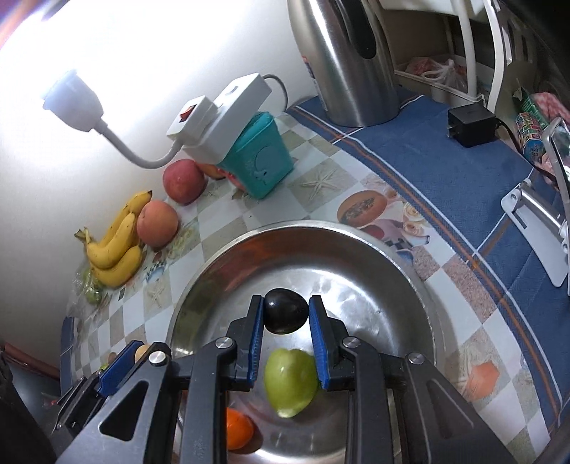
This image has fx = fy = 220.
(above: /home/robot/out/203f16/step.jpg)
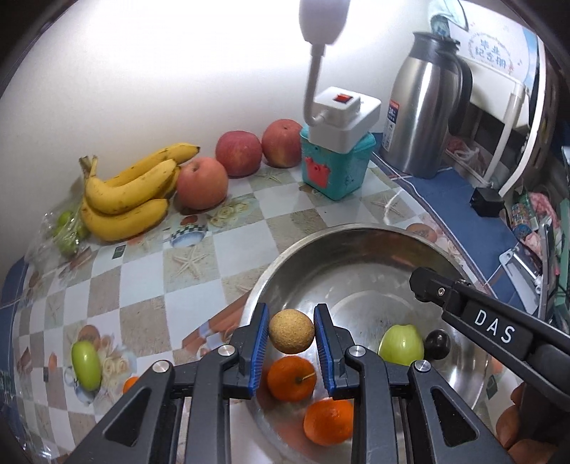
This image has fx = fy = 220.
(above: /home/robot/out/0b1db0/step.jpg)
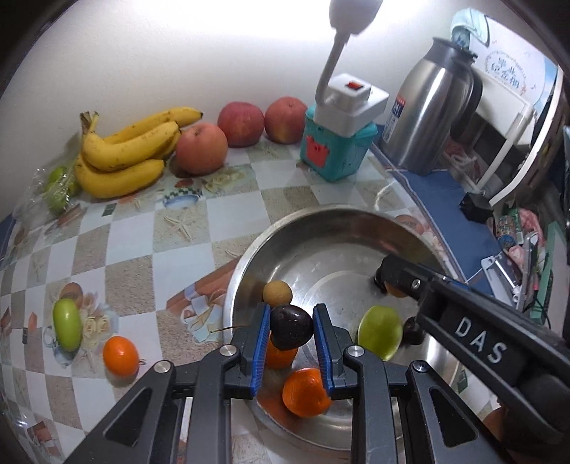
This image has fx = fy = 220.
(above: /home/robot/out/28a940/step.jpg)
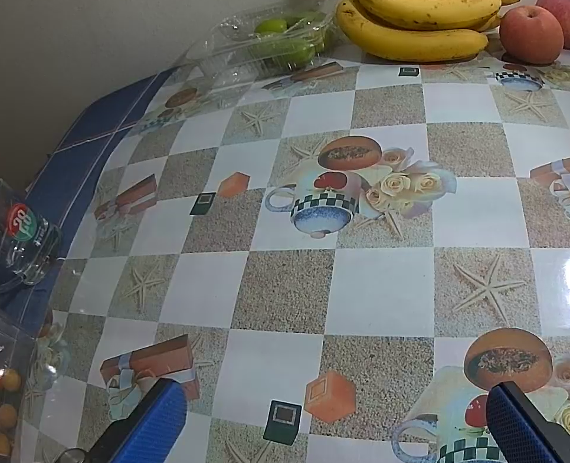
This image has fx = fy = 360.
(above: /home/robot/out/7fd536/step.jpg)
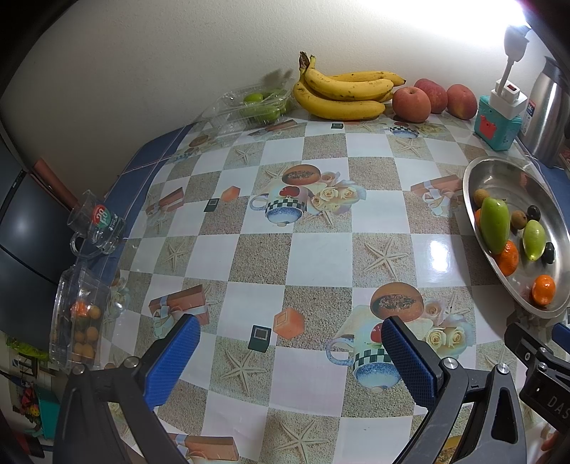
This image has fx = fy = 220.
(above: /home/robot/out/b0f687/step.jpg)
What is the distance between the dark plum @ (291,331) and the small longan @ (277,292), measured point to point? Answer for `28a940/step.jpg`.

The distance is about 6.5 cm.

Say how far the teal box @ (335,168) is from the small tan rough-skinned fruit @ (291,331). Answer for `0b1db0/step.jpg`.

The distance is about 20.3 cm.

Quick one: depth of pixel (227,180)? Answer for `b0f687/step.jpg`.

Around 32.2 cm.

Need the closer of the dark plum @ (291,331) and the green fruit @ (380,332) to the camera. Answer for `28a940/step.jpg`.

Should be the dark plum.

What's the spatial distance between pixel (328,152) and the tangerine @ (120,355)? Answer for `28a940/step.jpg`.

Straight line: 30.8 cm.

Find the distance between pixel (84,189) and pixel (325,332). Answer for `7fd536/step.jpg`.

About 39.3 cm, straight-line.

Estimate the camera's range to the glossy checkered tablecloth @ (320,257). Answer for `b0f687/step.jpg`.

It's roughly 22.6 cm from the lens.

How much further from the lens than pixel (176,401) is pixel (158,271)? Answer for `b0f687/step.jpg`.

By about 9.1 cm.

